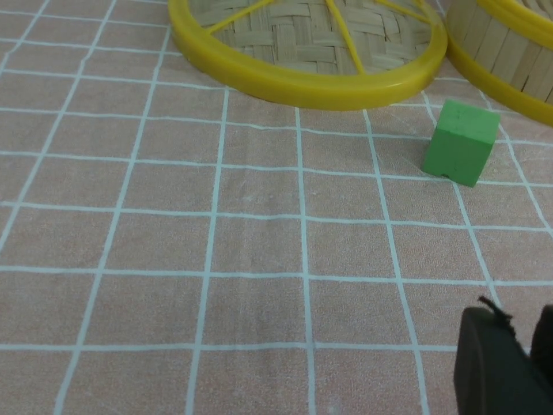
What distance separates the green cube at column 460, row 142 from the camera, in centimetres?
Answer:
29.2
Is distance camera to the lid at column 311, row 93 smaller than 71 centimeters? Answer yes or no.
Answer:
Yes.
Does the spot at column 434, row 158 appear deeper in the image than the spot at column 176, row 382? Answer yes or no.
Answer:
Yes.
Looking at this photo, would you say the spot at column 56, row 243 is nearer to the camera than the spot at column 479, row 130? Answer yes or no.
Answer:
Yes.
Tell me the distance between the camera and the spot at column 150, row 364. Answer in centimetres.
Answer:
21.0
